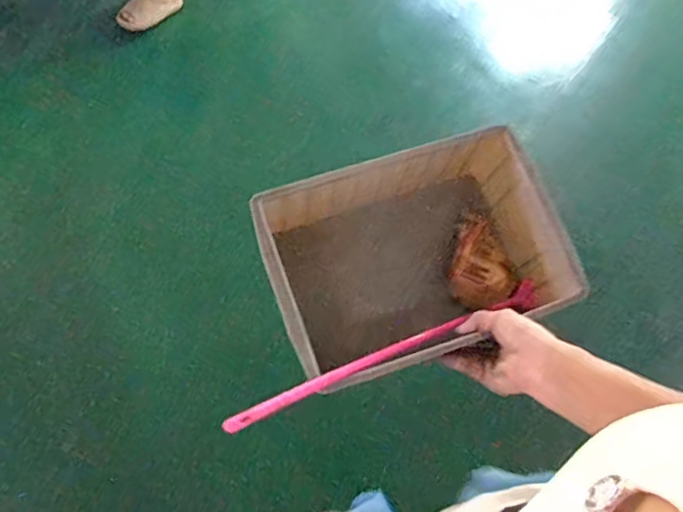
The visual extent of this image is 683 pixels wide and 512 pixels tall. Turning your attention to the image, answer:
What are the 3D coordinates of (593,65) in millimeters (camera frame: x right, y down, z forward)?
(840, -636, 1949)

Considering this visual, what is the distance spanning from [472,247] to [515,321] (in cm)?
12.8

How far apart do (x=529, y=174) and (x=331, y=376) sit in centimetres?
30.1

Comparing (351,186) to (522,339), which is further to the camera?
(351,186)

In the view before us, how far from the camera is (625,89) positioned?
2008 millimetres

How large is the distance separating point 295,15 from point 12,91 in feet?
3.707

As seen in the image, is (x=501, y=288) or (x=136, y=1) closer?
(x=501, y=288)

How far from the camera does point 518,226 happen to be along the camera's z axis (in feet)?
2.275

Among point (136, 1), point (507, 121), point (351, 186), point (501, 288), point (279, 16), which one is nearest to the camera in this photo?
point (501, 288)

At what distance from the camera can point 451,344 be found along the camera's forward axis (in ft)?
1.833

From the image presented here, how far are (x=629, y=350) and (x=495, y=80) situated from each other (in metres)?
1.112

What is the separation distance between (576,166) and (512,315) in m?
1.869

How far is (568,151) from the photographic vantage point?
216.6cm

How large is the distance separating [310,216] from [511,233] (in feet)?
0.798

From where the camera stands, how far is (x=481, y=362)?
55.2 centimetres

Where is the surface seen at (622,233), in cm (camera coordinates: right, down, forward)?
(86.5, -6.8, 179.7)

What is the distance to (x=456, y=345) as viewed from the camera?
1.832 feet

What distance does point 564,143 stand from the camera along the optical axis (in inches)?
83.39

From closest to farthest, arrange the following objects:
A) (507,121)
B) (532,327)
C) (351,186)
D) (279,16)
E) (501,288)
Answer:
(532,327)
(501,288)
(351,186)
(507,121)
(279,16)

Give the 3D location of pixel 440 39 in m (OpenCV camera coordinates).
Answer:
(0.353, -0.771, 2.085)

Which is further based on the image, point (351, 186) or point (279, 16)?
point (279, 16)

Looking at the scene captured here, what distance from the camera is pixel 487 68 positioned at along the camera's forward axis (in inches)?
78.94

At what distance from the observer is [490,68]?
200.0 cm
